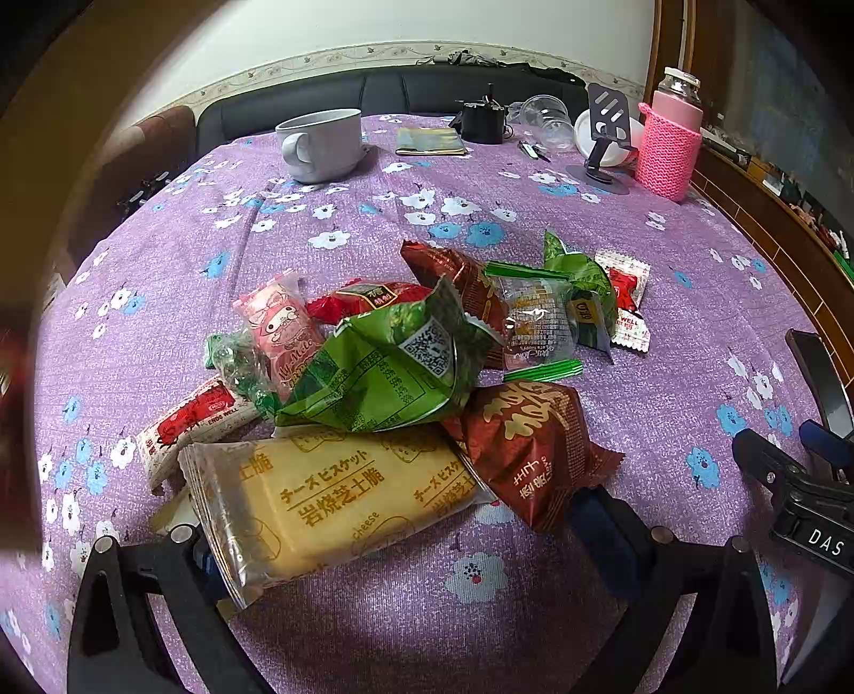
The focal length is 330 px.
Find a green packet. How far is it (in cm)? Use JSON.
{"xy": [385, 369], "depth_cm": 8.4}
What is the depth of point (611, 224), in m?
0.228
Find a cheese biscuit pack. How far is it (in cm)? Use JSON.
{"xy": [331, 497], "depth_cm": 7.7}
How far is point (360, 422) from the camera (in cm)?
8.7
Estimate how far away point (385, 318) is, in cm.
8.0
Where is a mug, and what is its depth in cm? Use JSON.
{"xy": [321, 142], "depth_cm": 23.0}
